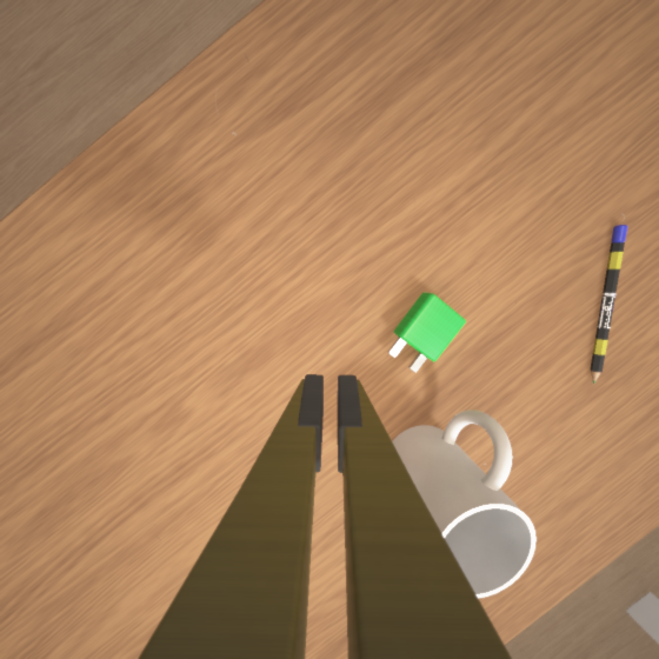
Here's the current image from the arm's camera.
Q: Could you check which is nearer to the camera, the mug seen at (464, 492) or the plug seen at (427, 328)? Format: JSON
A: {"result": "mug"}
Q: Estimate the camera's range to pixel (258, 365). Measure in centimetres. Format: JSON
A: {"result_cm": 22.3}
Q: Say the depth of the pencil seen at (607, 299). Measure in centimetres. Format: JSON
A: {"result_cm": 24.4}
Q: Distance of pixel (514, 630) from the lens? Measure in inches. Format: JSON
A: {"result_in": 12.3}
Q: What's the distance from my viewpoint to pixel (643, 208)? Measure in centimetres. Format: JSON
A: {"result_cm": 24.0}
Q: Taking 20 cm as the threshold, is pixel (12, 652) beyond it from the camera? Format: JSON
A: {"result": true}
